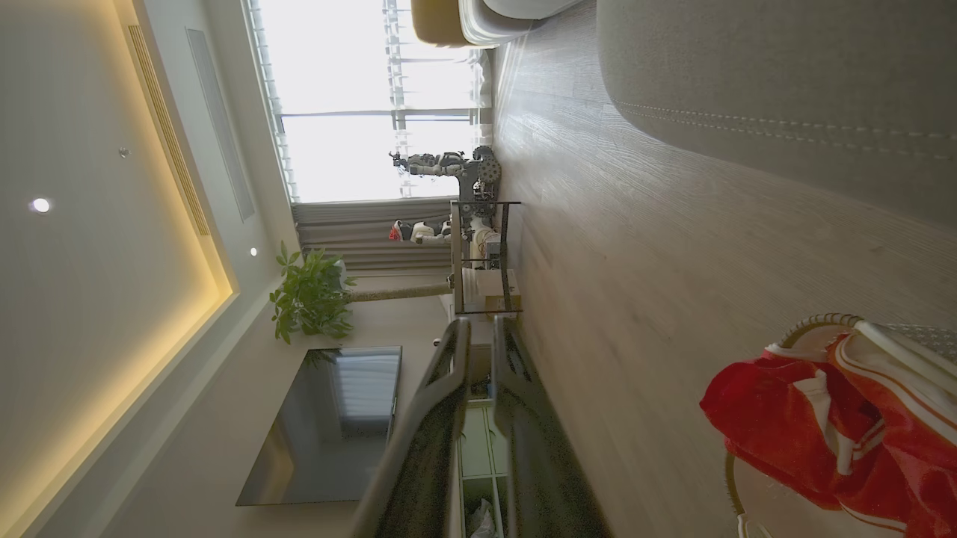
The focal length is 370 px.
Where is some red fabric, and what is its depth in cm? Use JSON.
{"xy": [765, 413], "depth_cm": 40.0}
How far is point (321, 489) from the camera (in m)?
2.140
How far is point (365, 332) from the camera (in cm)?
343.6
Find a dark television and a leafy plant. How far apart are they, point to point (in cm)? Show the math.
Dark television: at (324, 445), depth ~ 238.5 cm
Leafy plant: at (310, 297), depth ~ 373.8 cm
Difference across the image ~ 109.1 cm
Depth difference = 373.8 - 238.5 = 135.3 cm
Straight-line distance = sqrt(difference across the image**2 + depth difference**2) = sqrt(109.1**2 + 135.3**2) = 173.8 cm
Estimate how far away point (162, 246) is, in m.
2.898
